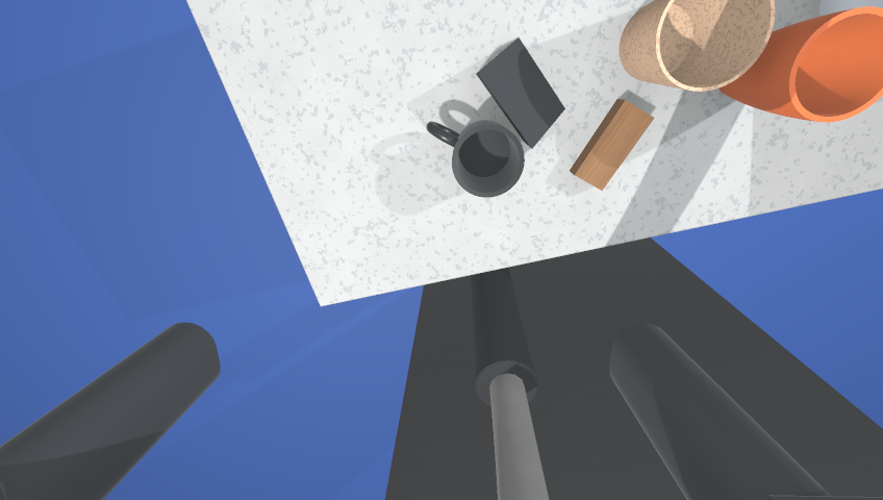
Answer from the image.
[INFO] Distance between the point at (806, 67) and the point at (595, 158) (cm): 19.3 centimetres
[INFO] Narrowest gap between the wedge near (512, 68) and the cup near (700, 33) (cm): 6.8 centimetres
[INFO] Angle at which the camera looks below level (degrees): 67 deg
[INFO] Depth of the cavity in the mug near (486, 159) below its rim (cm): 6.4 centimetres
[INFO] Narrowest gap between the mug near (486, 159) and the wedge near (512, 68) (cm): 0.5 centimetres
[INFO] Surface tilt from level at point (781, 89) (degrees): 89 deg
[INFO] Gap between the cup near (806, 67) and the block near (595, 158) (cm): 6.8 centimetres
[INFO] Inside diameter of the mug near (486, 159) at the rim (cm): 6.1 centimetres
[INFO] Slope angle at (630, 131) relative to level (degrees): 0 deg
